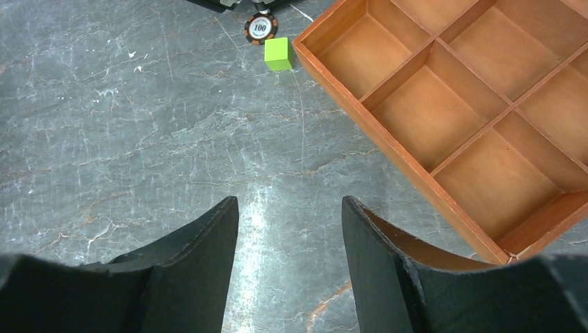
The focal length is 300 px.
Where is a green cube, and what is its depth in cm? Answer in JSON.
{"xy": [278, 57], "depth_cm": 30.9}
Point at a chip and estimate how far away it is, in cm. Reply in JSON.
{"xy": [262, 22], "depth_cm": 34.3}
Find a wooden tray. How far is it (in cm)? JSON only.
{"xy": [454, 75], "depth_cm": 26.6}
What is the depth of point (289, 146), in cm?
31.8
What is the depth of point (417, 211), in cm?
27.9
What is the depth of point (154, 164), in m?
0.355
